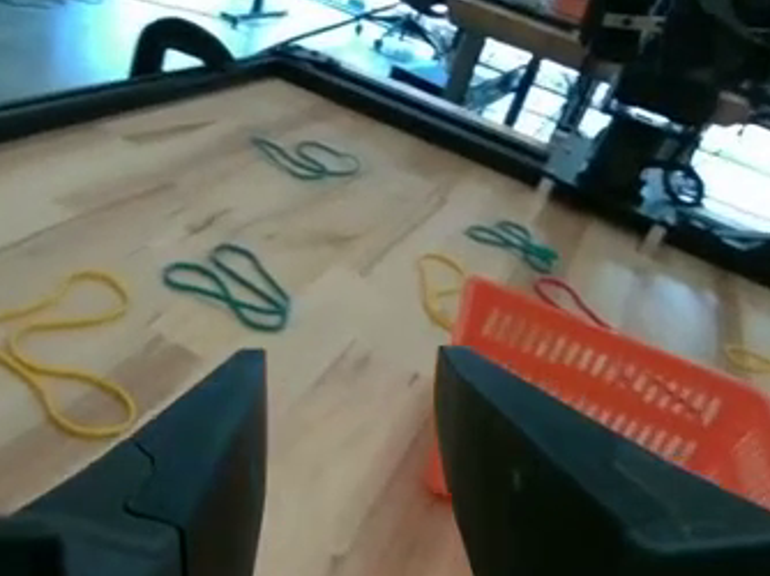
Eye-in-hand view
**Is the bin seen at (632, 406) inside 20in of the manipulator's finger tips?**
yes

